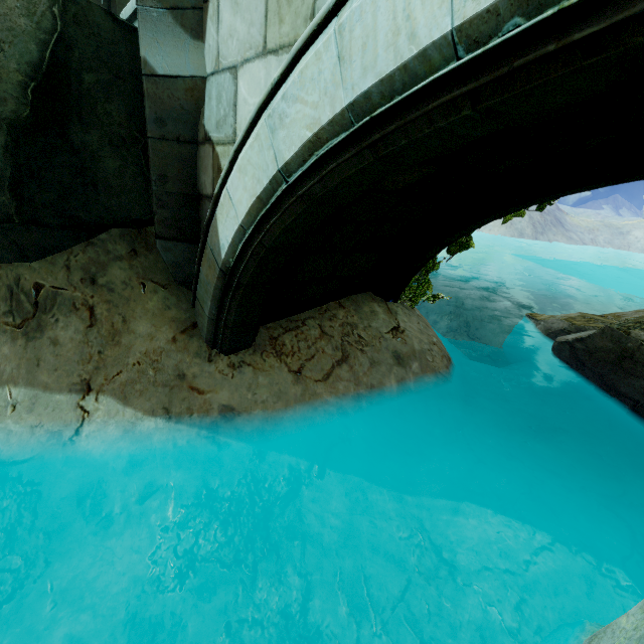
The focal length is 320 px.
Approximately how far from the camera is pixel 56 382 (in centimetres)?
400

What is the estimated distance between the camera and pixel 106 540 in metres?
3.33

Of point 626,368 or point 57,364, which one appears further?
point 626,368

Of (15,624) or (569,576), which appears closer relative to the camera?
(15,624)

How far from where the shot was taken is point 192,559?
11.0 ft

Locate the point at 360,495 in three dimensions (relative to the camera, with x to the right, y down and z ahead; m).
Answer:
(0.50, 2.23, 4.14)

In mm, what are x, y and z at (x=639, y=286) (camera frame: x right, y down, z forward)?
(30641, -3448, 31078)

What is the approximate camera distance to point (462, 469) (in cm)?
472

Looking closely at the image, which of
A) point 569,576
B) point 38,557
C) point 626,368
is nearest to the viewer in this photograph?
point 38,557

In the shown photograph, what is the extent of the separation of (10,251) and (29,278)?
15.1 inches

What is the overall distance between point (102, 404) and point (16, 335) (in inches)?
53.3

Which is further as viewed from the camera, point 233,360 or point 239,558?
point 233,360

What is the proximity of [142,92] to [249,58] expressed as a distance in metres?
2.22

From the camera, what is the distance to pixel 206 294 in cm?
432

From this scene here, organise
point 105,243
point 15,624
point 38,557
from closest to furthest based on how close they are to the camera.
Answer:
point 15,624 → point 38,557 → point 105,243

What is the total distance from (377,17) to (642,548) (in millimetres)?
5983

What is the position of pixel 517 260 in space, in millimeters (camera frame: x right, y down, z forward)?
(19640, -6210, 32312)

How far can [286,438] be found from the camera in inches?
171

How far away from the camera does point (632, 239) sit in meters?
38.2

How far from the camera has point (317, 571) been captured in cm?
350

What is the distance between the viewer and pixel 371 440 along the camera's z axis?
15.5 feet

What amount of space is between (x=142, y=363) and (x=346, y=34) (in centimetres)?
419

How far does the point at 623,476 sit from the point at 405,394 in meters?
3.40
